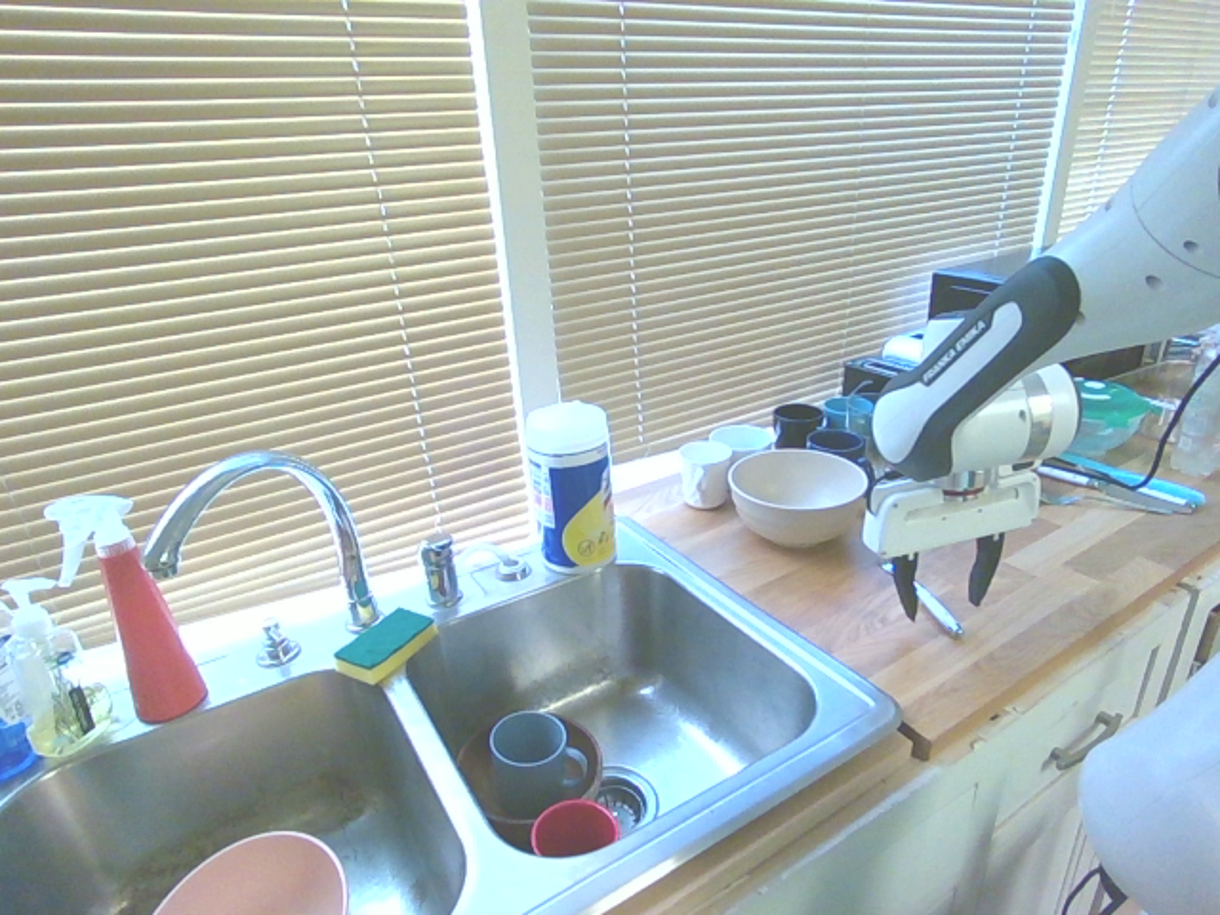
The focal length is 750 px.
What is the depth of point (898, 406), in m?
0.652
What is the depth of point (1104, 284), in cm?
48.0
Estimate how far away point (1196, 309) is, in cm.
46.1
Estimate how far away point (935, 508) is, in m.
0.799
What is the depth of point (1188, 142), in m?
0.420
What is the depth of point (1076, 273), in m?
0.492
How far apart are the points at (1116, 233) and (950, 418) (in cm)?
17.6
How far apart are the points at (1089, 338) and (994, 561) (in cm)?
41.5
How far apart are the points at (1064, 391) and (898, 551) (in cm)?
23.8
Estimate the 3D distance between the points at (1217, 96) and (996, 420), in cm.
28.3
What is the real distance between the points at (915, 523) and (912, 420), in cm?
20.0
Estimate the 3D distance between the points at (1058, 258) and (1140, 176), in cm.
6.4
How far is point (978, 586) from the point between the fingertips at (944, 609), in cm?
4.6
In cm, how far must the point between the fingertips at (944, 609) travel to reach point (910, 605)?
5.8
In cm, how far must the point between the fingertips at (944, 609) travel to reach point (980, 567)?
6.3
